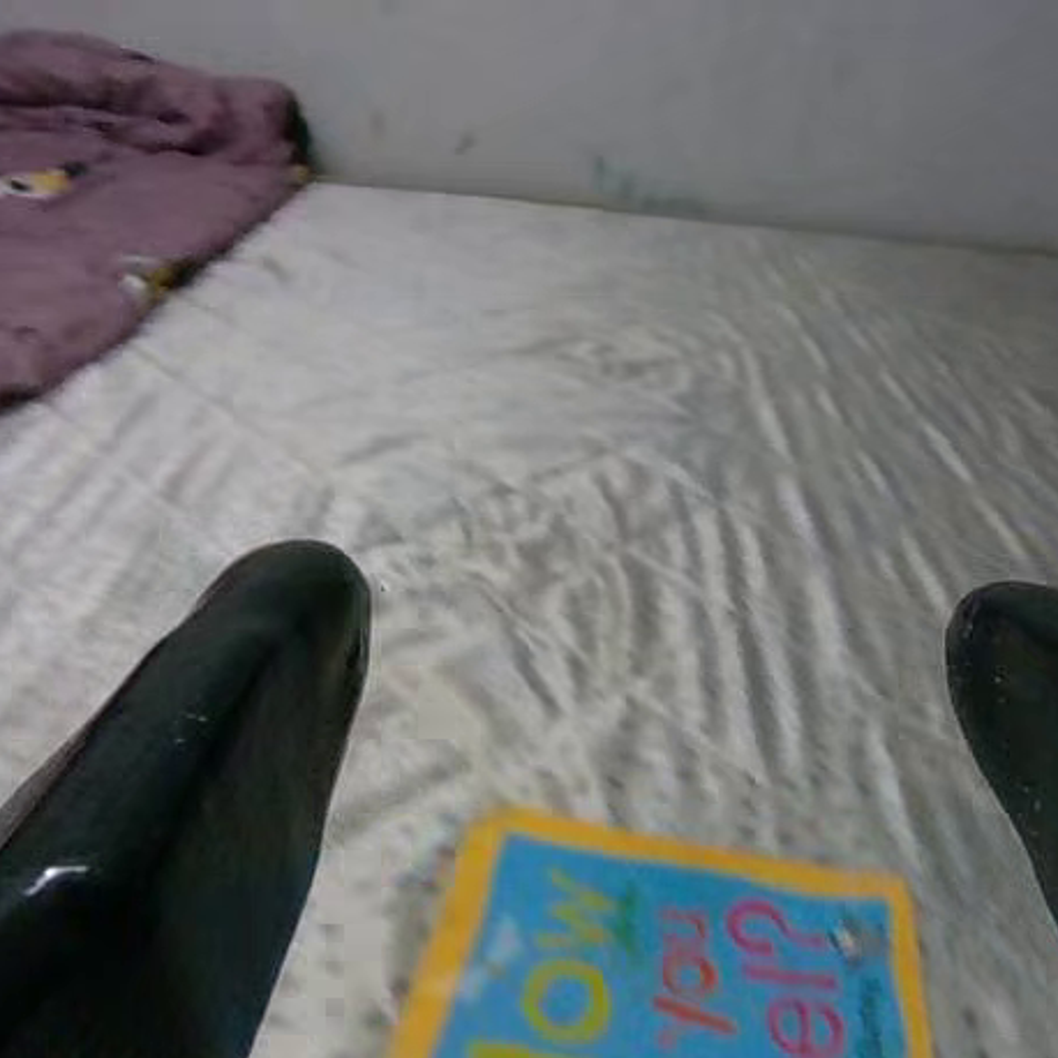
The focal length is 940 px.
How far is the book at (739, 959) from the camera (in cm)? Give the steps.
Actual span ≈ 18.8 cm
Edges: (421, 959), (918, 959)
Apparent span = 918 − 421 = 497 px
Distance from the camera = focal length × actual span ÷ apparent span = 940 × 18.8 ÷ 497 = 35.6 cm
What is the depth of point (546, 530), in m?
0.606
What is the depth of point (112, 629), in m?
0.489
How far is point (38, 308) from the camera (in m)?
0.755
